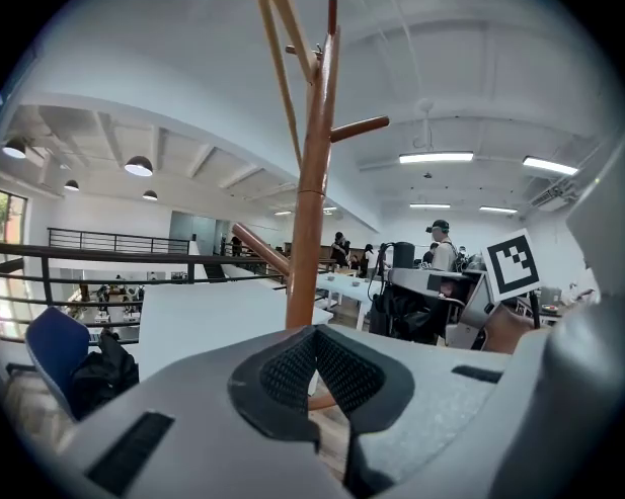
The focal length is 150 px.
How do the point at (271, 352) and the point at (312, 310) compare, which is closer to the camera?
Answer: The point at (271, 352)
How do the point at (245, 140) and the point at (238, 313) compare, which is closer to the camera?
Answer: The point at (238, 313)
How do the point at (269, 154) and the point at (337, 194) compare, which is closer to the camera?
Answer: The point at (269, 154)
